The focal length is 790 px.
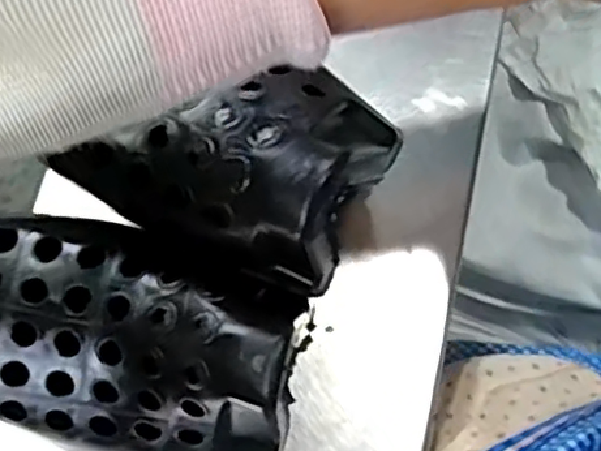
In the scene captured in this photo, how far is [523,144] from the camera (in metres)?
0.831

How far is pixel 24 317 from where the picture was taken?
28.0cm

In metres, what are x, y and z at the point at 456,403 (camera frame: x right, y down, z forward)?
(0.091, 0.103, 0.460)

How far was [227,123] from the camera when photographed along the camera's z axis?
25.3 cm

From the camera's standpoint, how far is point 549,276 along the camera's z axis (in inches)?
32.64

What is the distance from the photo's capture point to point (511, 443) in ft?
1.277

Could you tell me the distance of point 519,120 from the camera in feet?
2.687

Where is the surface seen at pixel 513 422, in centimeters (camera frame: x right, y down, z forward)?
(11.1, 10.3, 41.4)

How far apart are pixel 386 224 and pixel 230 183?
21.7 centimetres

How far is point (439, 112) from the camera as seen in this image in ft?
1.525

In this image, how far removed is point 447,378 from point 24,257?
0.900ft

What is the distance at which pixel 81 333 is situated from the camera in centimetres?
28.0

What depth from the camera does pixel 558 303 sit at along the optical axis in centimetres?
85.5

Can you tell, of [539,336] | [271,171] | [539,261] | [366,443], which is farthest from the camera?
[539,336]

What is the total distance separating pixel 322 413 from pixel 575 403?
0.136 m

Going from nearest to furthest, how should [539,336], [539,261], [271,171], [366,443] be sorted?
[271,171]
[366,443]
[539,261]
[539,336]

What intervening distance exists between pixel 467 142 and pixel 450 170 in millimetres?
20

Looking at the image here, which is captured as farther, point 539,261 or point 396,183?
point 539,261

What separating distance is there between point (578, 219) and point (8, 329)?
0.675 m

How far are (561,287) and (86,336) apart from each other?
652 millimetres

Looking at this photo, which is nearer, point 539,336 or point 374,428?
point 374,428

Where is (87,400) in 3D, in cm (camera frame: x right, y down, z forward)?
(-7.5, 6.2, 28.6)

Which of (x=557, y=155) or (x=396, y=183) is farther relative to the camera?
(x=557, y=155)
